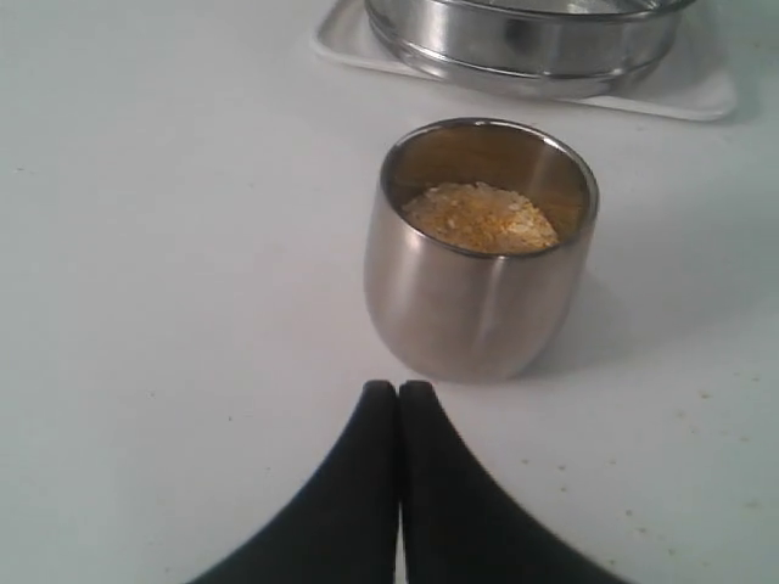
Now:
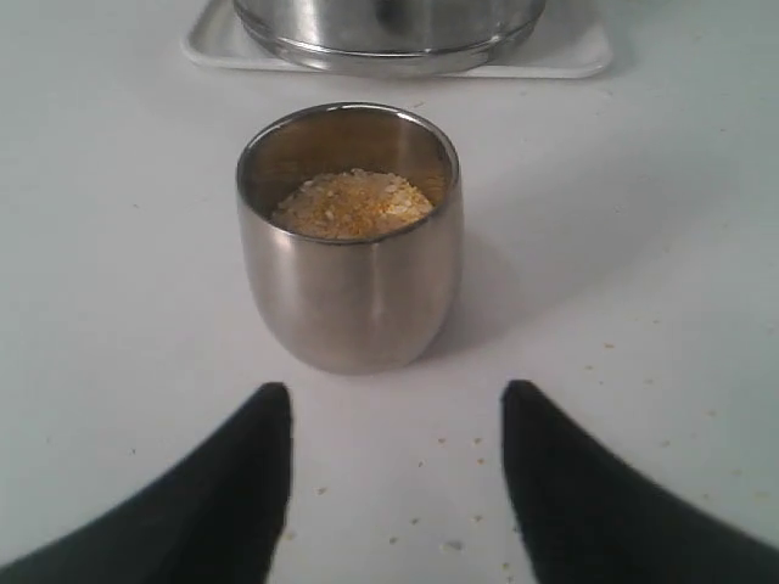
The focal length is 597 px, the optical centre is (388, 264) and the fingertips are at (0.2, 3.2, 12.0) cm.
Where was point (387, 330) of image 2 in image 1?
[493, 344]
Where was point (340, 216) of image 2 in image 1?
[461, 226]
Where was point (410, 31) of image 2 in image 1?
[536, 52]
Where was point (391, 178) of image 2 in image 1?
[514, 196]
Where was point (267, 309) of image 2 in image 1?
[376, 304]
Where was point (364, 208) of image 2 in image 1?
[486, 222]
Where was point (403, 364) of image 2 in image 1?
[499, 379]
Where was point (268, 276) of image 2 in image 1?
[387, 273]
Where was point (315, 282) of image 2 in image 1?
[435, 287]
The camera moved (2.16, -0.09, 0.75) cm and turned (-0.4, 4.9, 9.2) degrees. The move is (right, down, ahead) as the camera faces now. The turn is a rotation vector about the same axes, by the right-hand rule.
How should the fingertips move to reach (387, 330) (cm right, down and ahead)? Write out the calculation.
In image 1: (493, 344)
Lens distortion: small
Without the rotation = (493, 344) rotated by (0.4, -4.9, -9.2) degrees = (452, 325)
Disparity in x = 452 - 387 = 65 px
Pixels from centre = 452 - 388 = 64 px
Depth = (focal length · move right - pixels from centre · move ahead) / disparity = (597 · 2.16 - 64 · 0.75) / 65 = (1289.52 - 48) / 65 = 1241.52 / 65 = 19.1 cm
Right of the camera = (x - centre x) · depth / focal length = (387 - 388) · 19.1 / 597 = 0.0 cm
Down from the camera = (y - centre y) · depth / focal length = (330 - 264) · 19.1 / 597 = 2.1 cm
From the fingertips = (right, down, depth) - fingertips = (0.0, 2.1, 19.1) - (0.2, 3.2, 12.0) = (-0.2, -1.1, 7.1) cm
Is that point where the fingertips would close? no
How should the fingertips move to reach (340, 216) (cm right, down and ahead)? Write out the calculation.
In image 1: (461, 226)
Lens distortion: small
Without the rotation = (461, 226) rotated by (0.4, -4.9, -9.2) degrees = (403, 215)
Disparity in x = 403 - 340 = 63 px
Pixels from centre = 403 - 388 = 15 px
Depth = (focal length · move right - pixels from centre · move ahead) / disparity = (597 · 2.16 - 15 · 0.75) / 63 = (1289.52 - 11.25) / 63 = 1278.27 / 63 = 20.3 cm
Right of the camera = (x - centre x) · depth / focal length = (340 - 388) · 20.3 / 597 = -1.6 cm
Down from the camera = (y - centre y) · depth / focal length = (216 - 264) · 20.3 / 597 = -1.6 cm
From the fingertips = (right, down, depth) - fingertips = (-1.6, -1.6, 20.3) - (0.2, 3.2, 12.0) = (-1.8, -4.8, 8.3) cm
Is that point where the fingertips would close? no
